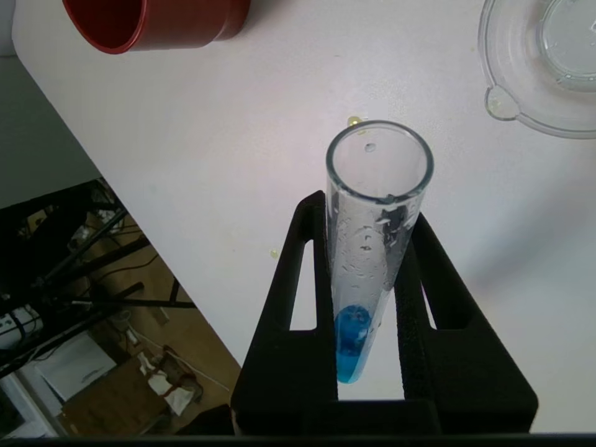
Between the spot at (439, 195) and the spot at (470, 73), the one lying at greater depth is the spot at (439, 195).
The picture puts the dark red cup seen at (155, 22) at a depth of 0.222 meters.
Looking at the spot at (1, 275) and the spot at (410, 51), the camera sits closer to the spot at (410, 51).
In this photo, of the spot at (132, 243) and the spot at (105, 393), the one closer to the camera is the spot at (132, 243).
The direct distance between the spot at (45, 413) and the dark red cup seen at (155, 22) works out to 2.614 meters.
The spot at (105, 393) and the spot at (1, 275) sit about 0.974 meters from each other.
